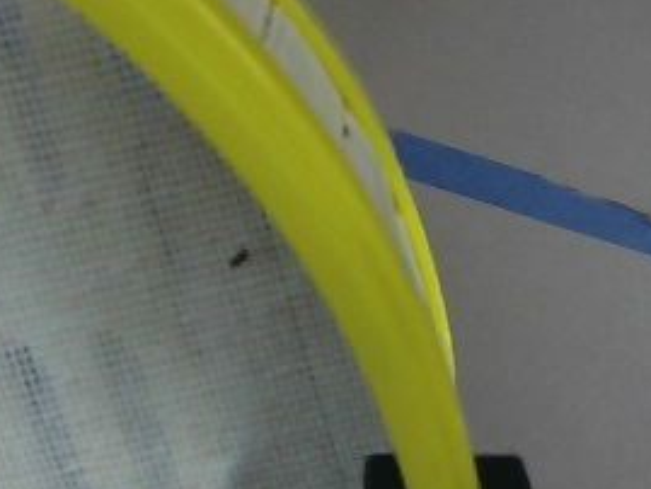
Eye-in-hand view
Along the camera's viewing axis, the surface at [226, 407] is 6 inches out.
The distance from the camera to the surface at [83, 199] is 6 inches.
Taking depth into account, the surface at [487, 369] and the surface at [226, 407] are 4 inches apart.
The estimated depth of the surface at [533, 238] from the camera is 10 inches.
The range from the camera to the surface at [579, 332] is 10 inches.
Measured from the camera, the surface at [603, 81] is 9 inches away.
